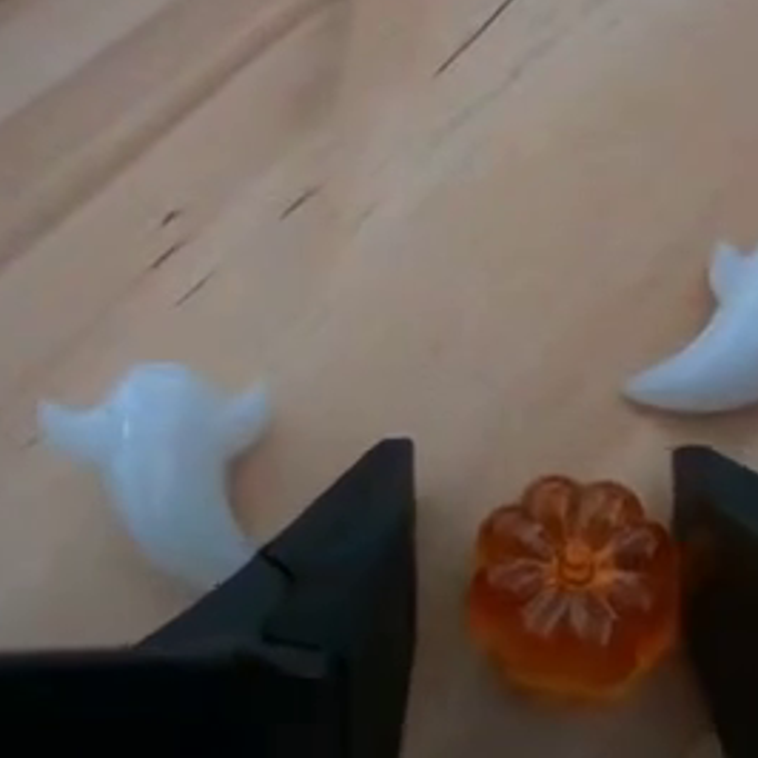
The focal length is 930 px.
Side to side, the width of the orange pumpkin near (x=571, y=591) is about 0.02 metres.
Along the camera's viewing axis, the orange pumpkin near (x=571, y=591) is 0.09 metres out.
